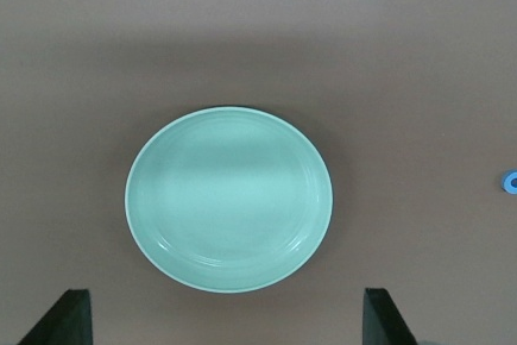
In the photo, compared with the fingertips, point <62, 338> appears lower.
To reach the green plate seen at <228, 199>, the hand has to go left.
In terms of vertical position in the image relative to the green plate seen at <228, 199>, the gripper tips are further down.
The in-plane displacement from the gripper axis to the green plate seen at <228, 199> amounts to 2 cm left and 4 cm down.
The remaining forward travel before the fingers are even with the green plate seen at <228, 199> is 29 cm.
